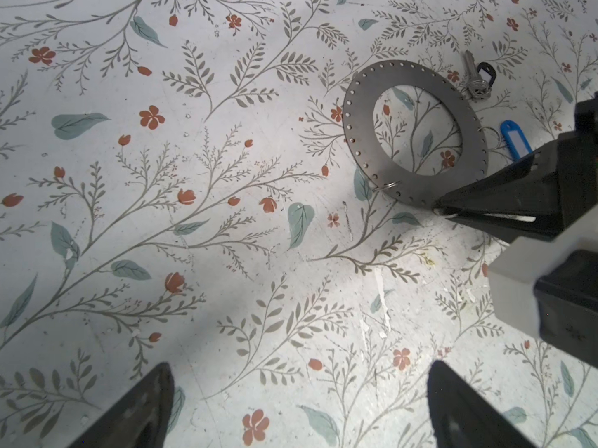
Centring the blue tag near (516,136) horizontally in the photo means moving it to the left.
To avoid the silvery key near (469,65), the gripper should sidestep left.
